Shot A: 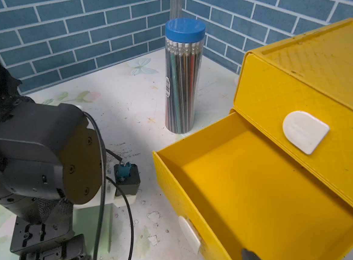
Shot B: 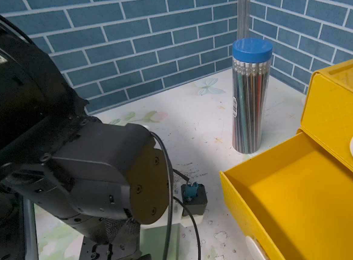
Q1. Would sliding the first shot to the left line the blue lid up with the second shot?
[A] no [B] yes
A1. A

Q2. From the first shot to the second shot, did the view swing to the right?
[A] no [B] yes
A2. A

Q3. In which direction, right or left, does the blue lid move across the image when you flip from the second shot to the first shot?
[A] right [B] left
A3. B

